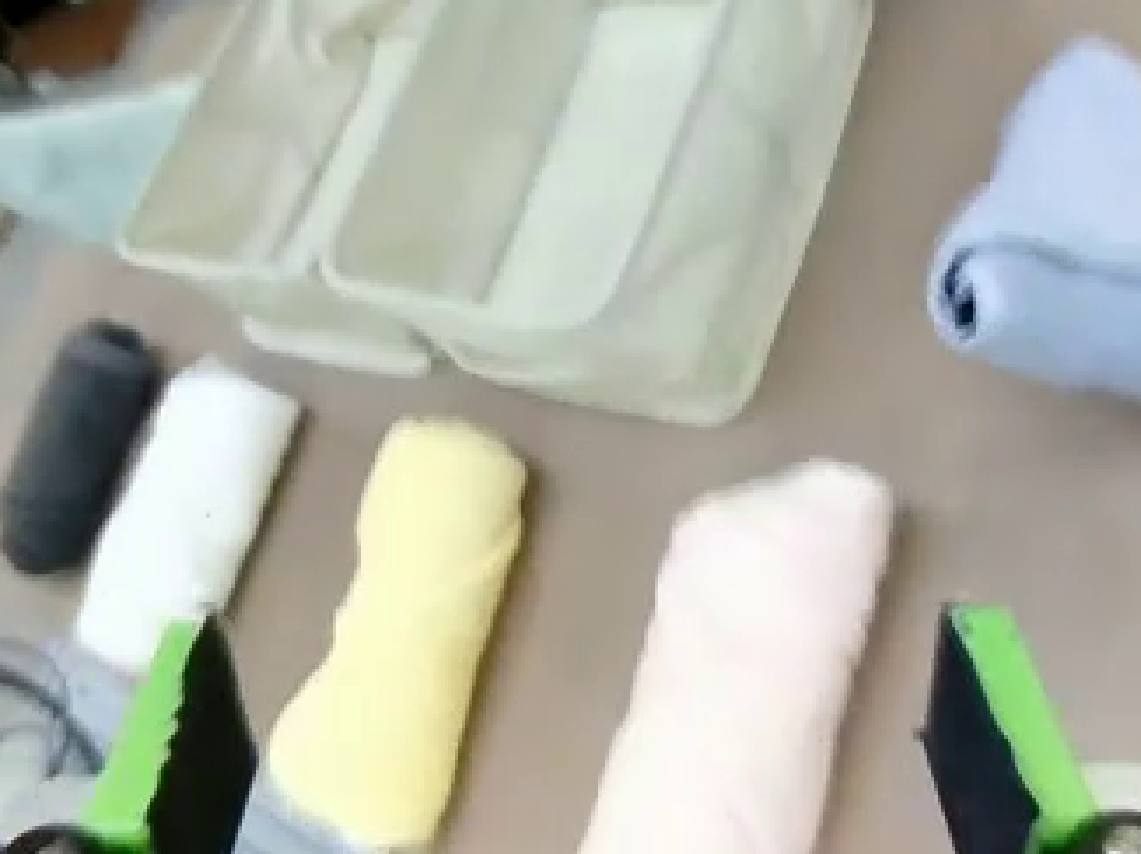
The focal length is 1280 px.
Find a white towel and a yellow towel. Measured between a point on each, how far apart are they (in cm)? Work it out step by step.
White towel: pixel (190, 509), depth ≈ 78.9 cm
Yellow towel: pixel (369, 736), depth ≈ 62.6 cm
Gap in the image plane ≈ 16.9 cm
Depth gap = 78.9 − 62.6 = 16.3 cm
Distance = √(gap in the image plane² + depth gap²) = √(16.9² + 16.3²) = 23.5 cm
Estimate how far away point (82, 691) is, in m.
1.06
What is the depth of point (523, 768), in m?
0.65
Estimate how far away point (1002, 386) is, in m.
0.59
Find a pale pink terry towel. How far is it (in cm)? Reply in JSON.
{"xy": [719, 764], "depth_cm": 51.4}
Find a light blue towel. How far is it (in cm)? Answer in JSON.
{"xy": [1093, 271], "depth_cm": 45.0}
